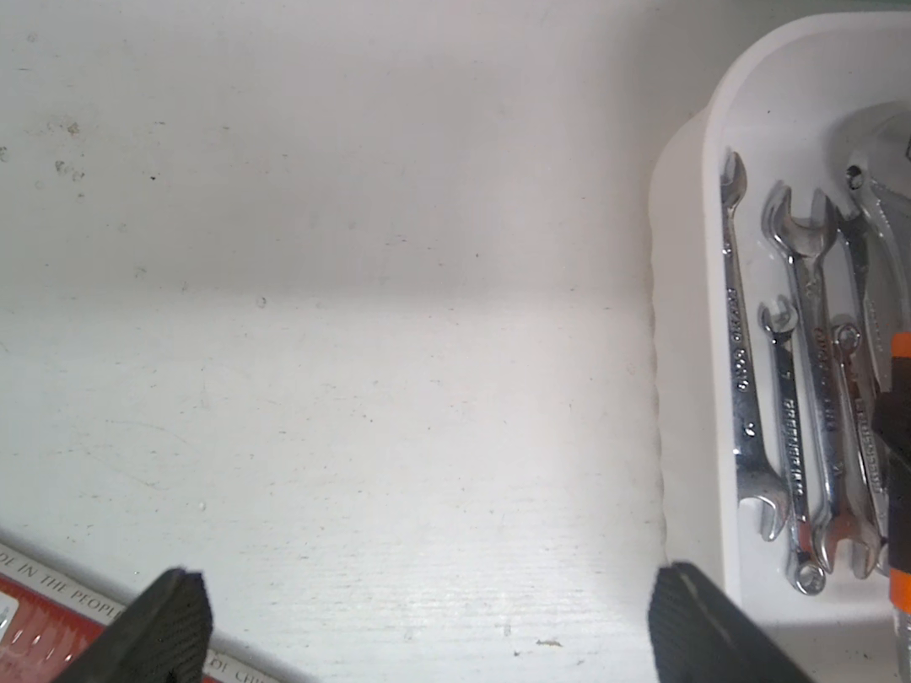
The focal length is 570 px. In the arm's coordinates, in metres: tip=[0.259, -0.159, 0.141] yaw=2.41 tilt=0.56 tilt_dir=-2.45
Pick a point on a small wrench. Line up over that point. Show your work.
Small wrench: at (806, 575)
Going straight down, the gripper lands at: (405, 435)
Gap right in the image ≈ 0.167 m
Gap up in the image ≈ -0.056 m
Image right, in the arm's axes = (cos(yaw), sin(yaw)) = (cos(2.41), sin(2.41)) = (-0.744, 0.668)
Image up, in the arm's axes = (-sin(yaw), cos(yaw)) = (-0.668, -0.744)
Move = gap right × image right + gap up × image up = 0.167 × (-0.744, 0.668) + (-0.056) × (-0.668, -0.744) = (-0.087, 0.153) m
Target = tip + move = (0.259, -0.159) + (-0.087, 0.153) = (0.172, -0.006) m
Length of the move = √((-0.087)² + 0.153²) = 0.176 m
Lined up already (within 0.02 m)? 0.176 ≥ 0.02, so no
